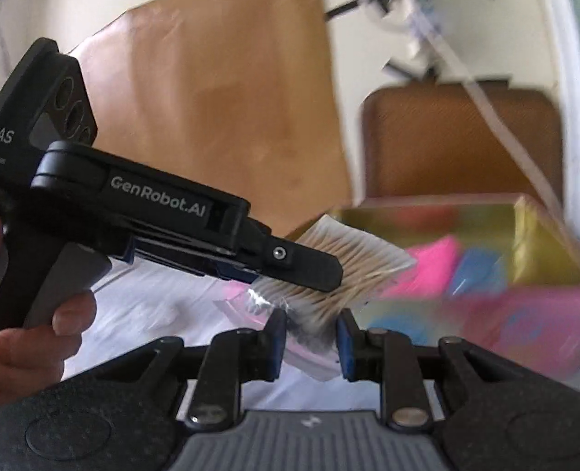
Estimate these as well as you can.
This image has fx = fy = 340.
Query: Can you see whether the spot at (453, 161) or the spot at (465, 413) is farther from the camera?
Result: the spot at (453, 161)
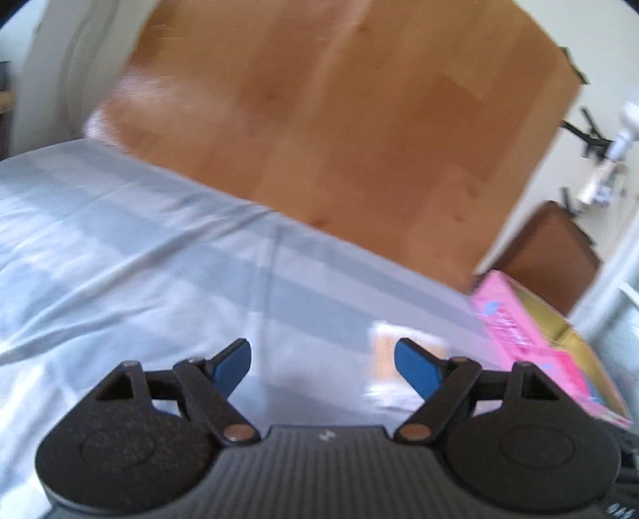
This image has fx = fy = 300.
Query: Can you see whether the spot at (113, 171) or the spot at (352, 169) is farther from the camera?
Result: the spot at (352, 169)
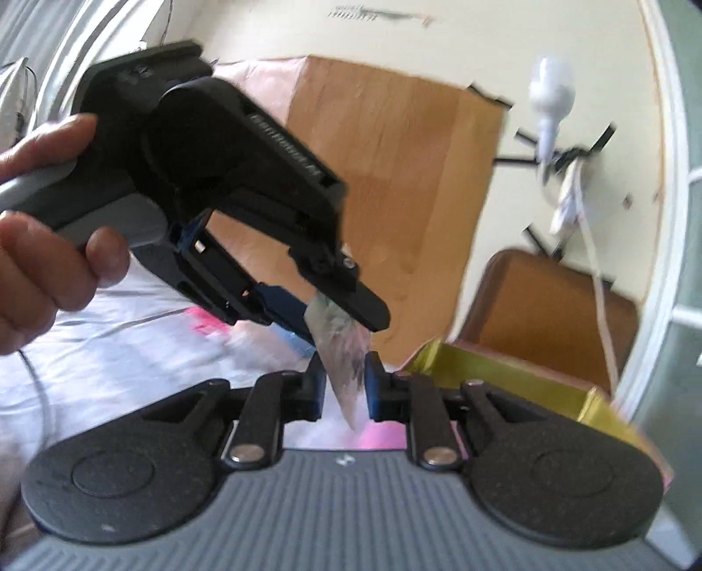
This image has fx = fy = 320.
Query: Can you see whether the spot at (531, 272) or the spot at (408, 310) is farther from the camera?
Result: the spot at (408, 310)
